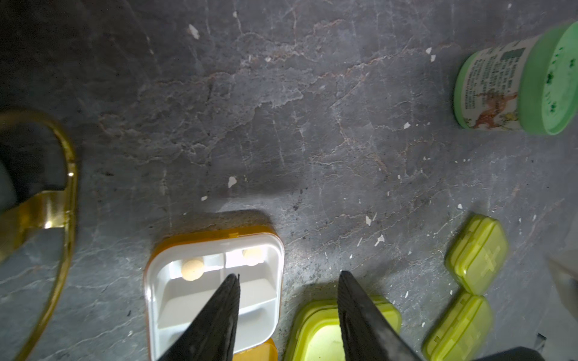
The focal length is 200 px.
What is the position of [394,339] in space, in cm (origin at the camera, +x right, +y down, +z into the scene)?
(3.3, 4.9, 6.3)

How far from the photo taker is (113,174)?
3.49 inches

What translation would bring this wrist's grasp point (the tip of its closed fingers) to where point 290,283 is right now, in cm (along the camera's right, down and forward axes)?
(0.1, 2.1, 4.3)

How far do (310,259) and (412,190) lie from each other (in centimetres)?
10.5

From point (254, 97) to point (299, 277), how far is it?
114mm

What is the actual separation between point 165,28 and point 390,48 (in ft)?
0.434

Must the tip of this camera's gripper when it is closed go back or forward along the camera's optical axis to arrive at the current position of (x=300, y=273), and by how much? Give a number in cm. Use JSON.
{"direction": "forward", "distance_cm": 4.5}

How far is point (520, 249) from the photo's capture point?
29.8cm

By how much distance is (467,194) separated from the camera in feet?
0.689

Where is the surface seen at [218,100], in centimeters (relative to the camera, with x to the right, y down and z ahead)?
(-3.4, -3.3, 10.0)

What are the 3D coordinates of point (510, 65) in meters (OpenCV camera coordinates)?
(0.152, -0.068, 0.138)

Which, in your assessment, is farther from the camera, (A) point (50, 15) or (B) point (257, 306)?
(B) point (257, 306)

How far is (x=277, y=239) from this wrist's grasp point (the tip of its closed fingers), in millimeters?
29

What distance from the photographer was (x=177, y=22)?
0.088 metres

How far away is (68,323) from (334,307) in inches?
5.72

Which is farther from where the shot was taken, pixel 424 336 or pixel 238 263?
pixel 424 336

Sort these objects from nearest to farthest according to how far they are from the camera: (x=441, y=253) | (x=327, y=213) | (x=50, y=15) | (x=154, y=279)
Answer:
(x=50, y=15) → (x=154, y=279) → (x=327, y=213) → (x=441, y=253)

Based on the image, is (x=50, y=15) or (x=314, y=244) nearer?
(x=50, y=15)

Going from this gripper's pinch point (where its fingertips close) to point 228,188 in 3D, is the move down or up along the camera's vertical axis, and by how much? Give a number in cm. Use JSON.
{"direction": "up", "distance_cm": 4.3}

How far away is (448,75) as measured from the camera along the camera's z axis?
6.44 inches

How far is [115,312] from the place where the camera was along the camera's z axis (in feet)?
0.327

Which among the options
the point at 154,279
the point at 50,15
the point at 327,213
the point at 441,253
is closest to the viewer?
the point at 50,15

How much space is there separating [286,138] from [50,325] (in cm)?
13.7

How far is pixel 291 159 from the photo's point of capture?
0.122m

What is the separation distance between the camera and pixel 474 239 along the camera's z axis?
0.673ft

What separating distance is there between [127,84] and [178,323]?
11.7 cm

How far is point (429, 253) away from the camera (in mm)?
202
